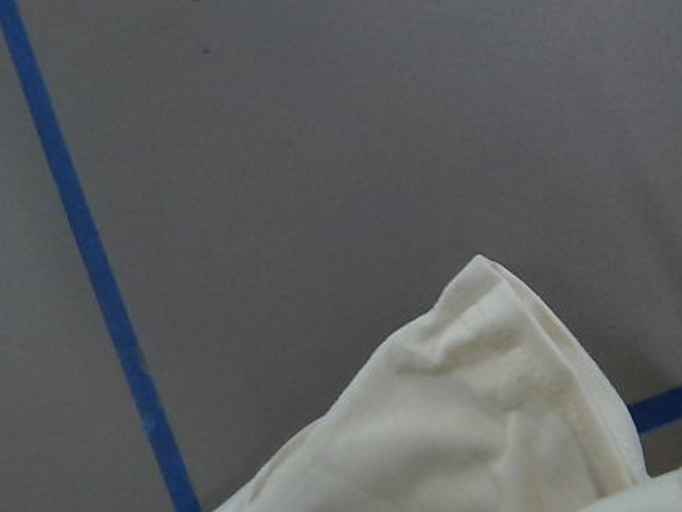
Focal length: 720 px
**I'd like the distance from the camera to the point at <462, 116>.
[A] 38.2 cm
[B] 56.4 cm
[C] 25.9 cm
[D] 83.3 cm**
C

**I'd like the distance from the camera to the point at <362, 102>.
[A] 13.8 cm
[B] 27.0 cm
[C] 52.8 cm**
B

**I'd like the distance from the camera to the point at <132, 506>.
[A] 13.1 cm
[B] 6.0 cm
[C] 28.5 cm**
C

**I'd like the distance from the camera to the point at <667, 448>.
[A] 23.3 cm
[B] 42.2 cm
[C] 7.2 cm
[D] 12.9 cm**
A

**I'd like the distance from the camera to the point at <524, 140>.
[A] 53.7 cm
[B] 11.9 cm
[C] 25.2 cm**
C

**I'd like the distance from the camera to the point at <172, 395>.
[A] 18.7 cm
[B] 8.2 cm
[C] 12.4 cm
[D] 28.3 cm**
D

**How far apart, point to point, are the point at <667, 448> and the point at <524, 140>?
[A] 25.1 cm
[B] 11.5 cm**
B

